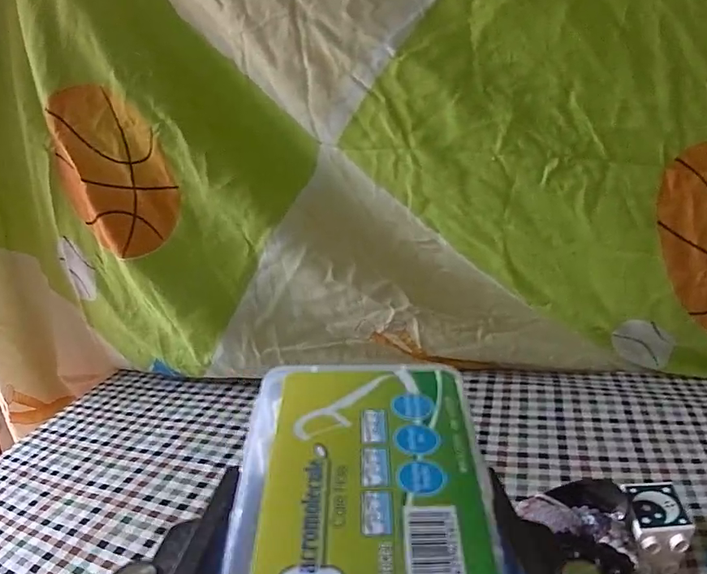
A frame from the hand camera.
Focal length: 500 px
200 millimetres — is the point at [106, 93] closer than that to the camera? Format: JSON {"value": false}
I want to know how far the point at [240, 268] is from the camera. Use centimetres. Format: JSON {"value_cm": 40.8}
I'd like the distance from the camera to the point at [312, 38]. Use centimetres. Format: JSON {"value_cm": 33.4}
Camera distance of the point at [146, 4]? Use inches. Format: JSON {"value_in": 14.3}
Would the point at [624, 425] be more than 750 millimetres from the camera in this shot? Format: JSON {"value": false}
